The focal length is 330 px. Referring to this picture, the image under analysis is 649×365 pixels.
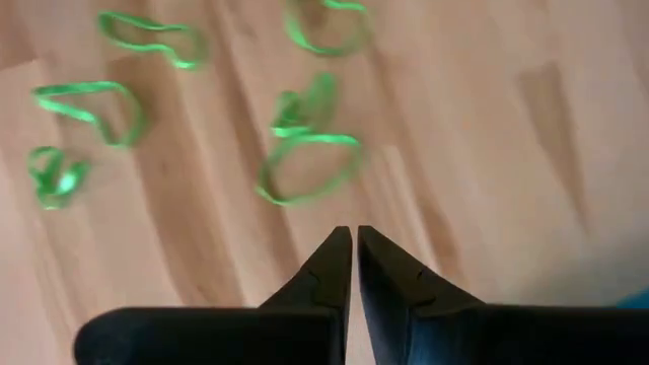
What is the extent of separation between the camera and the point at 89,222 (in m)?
0.225

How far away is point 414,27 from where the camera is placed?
0.227 meters

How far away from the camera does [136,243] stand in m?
0.224

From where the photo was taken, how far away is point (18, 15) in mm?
229

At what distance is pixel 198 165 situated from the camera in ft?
0.739

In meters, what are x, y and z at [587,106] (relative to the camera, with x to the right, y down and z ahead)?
(0.181, -0.054, 0.225)

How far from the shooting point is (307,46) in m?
0.226

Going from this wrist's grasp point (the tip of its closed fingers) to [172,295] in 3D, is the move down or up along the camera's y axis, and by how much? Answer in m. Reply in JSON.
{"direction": "down", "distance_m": 0.056}

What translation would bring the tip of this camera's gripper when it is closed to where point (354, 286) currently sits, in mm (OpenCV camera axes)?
(8, 47, 106)

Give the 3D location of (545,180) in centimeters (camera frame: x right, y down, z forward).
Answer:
(15.0, -0.3, 22.4)

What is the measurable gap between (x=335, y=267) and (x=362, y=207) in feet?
0.497

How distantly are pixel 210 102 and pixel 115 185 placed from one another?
0.285ft

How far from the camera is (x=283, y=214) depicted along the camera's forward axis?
0.735 ft

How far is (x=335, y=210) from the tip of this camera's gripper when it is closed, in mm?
114

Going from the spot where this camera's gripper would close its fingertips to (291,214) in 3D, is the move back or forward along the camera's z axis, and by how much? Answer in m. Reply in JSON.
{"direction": "forward", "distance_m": 0.114}

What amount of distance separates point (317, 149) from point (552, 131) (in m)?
0.162

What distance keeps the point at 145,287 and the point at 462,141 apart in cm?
23.9

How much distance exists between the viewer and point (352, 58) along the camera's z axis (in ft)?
0.744

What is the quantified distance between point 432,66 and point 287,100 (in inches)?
4.05

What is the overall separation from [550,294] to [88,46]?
363mm

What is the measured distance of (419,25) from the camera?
8.94 inches

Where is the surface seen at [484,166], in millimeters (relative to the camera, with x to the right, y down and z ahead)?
(108, -13, 224)
